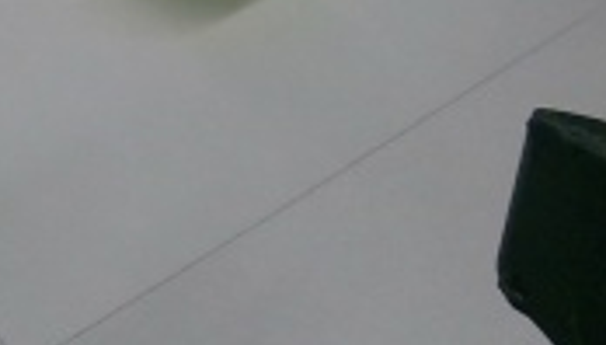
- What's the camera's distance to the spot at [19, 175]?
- 9.4in
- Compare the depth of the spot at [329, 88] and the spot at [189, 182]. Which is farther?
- The spot at [329, 88]
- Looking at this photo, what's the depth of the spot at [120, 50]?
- 11.4in
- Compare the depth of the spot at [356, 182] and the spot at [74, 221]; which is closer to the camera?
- The spot at [74, 221]
